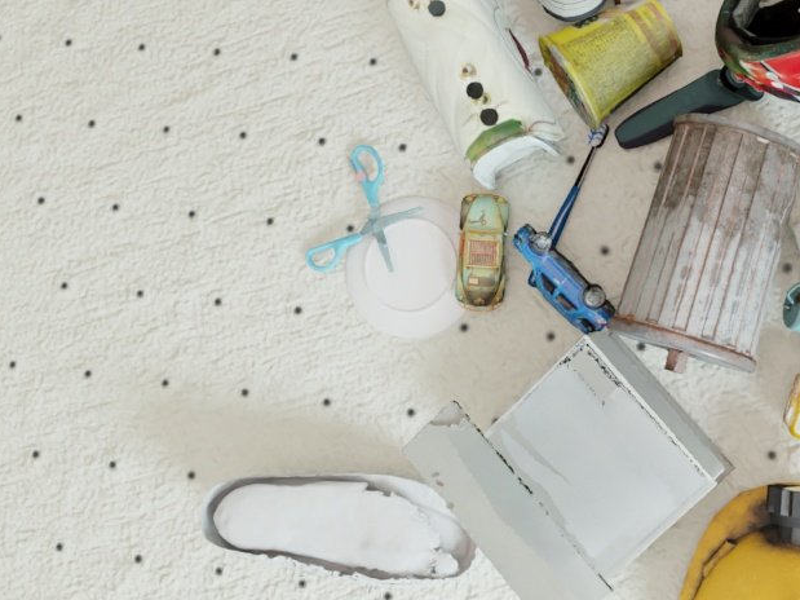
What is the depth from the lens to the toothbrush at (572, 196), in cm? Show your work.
Edges: (604, 124), (547, 249)
Physical size parallel to the image plane ≈ 12.8 cm
Size in the image = √((604 − 547)² + (249 − 124)²) = 137 px
Focal length ≈ 1190 px
Depth = focal length × physical size / size in the image = 1190 × 12.8 / 137 = 111.2 cm
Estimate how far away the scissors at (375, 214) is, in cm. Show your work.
Edges: (373, 147), (317, 271)
Physical size parallel to the image plane ≈ 13.0 cm
Size in the image = √((373 − 317)² + (271 − 147)²) = 136 px
Depth = focal length × physical size / size in the image = 1190 × 13.0 / 136 = 113.8 cm
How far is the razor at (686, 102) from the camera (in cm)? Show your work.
Edges: (614, 136), (744, 83)
Physical size parallel to the image plane ≈ 12.9 cm
Size in the image = √((744 − 614)² + (136 − 83)²) = 140 px
Depth = focal length × physical size / size in the image = 1190 × 12.9 / 140 = 109.7 cm
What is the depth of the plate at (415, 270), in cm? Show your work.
Edges: (407, 196), (407, 339)
Physical size parallel to the image plane ≈ 13.6 cm
Size in the image = 339 − 196 = 143 px
Depth = focal length × physical size / size in the image = 1190 × 13.6 / 143 = 113.2 cm
